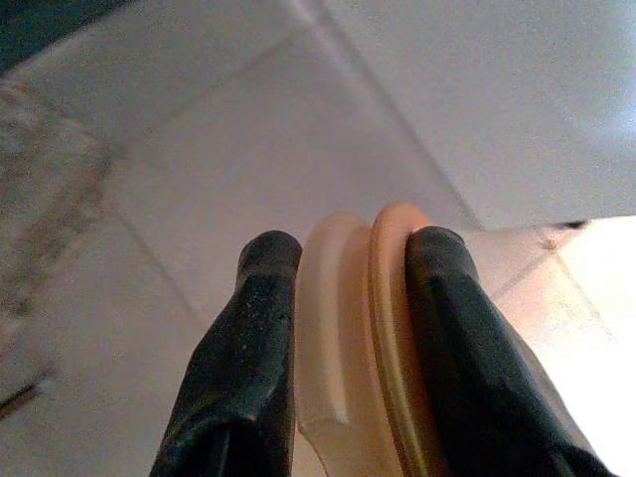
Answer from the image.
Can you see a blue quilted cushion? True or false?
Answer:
False.
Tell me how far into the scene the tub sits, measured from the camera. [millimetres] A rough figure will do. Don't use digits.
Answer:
Seventy-two millimetres.
